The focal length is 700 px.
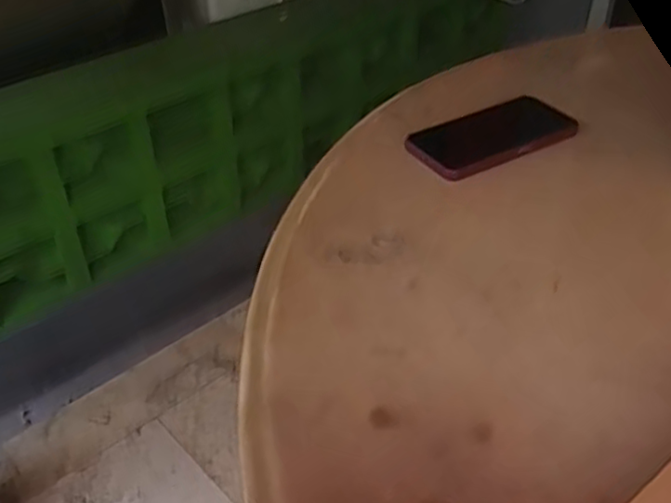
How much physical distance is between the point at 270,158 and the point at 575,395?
1.415 m

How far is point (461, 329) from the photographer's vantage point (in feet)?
1.611

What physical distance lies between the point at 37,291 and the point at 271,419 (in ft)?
3.993

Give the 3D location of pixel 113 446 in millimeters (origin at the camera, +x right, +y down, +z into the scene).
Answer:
(-411, 363, 1289)

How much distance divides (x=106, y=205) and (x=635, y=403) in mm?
1277

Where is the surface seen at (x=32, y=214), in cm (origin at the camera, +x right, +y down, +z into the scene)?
(-60.3, -7.3, 138.1)

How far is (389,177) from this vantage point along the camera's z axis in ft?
2.112

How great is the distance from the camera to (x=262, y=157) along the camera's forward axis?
69.78 inches

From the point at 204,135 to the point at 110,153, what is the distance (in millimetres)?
255

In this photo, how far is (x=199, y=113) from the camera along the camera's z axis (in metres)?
1.596

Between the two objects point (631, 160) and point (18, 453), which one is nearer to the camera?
point (631, 160)

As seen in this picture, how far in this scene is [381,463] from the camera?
1.350ft

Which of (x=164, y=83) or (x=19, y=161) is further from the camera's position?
(x=164, y=83)

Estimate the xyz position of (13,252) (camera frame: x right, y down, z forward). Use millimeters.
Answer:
(-654, 3, 1413)

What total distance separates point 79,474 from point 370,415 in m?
1.003

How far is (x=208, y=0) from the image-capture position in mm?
1725

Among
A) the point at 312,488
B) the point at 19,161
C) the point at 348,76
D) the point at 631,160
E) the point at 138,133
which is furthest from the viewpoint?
the point at 348,76

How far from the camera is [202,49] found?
1.589 m

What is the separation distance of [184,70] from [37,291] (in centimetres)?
57.9

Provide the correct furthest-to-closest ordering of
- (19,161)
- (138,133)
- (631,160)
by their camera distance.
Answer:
(138,133), (19,161), (631,160)

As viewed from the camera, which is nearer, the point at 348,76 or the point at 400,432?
the point at 400,432

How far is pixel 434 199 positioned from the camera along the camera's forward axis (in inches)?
24.21

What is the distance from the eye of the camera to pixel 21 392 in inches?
61.13
